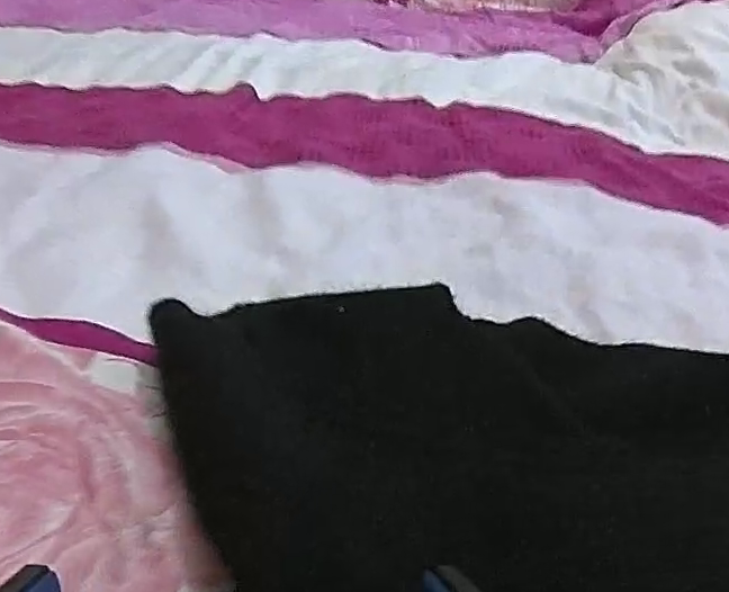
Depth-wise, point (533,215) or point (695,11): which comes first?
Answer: It's point (533,215).
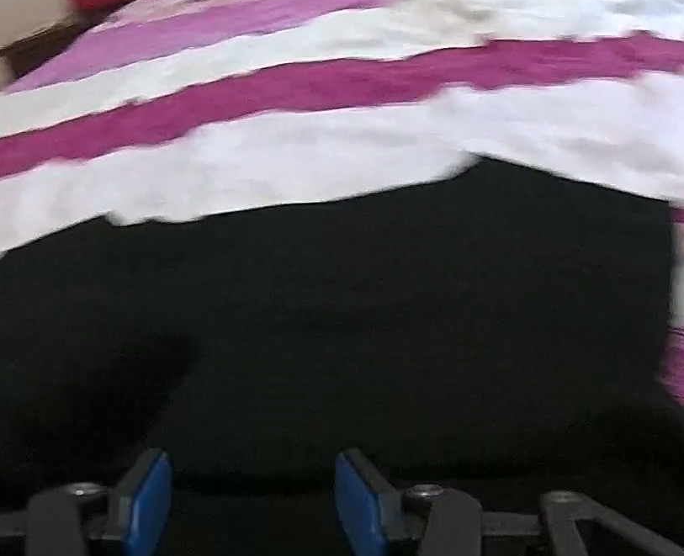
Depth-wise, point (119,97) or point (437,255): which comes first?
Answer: It's point (437,255).
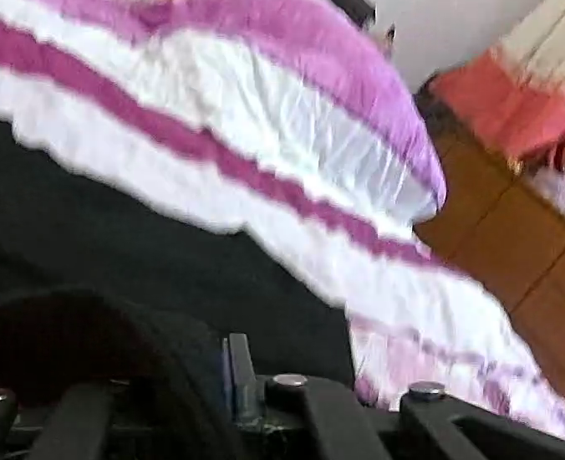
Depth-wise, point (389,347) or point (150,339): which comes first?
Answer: It's point (150,339).
